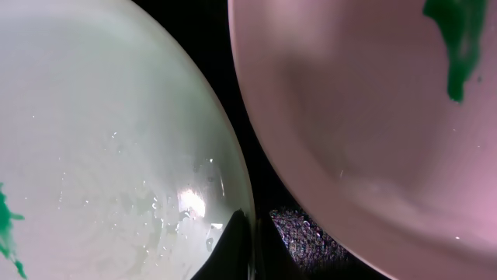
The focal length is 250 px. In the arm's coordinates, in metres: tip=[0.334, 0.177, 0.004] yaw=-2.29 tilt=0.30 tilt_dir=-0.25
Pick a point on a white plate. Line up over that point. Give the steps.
White plate: pixel (121, 156)
Where the gripper would land: (249, 219)
Offset right in the image ≈ -0.056 m
Offset up in the image ≈ 0.024 m
Image right, in the arm's axes = (cos(yaw), sin(yaw)) = (cos(-2.29), sin(-2.29)) = (-0.659, -0.752)
Image up, in the arm's axes = (-sin(yaw), cos(yaw)) = (0.752, -0.659)
Move = offset right · image right + offset up · image up = -0.056 · (-0.659, -0.752) + 0.024 · (0.752, -0.659) = (0.055, 0.026) m
New position = tip + move = (0.334, 0.177) + (0.055, 0.026) = (0.389, 0.203) m
Distance to move = √(0.055² + 0.026²) = 0.061 m
Lined up already (within 0.02 m)? 0.061 ≥ 0.02, so no
